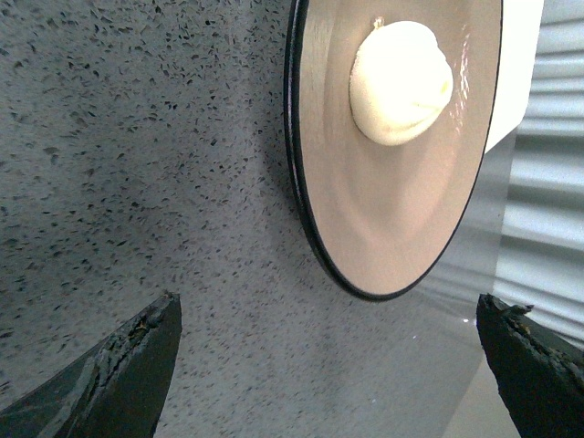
The cream-white bun is at a depth of 6.3 inches.
To bring the tool in line with the cream-white bun, nudge it right.
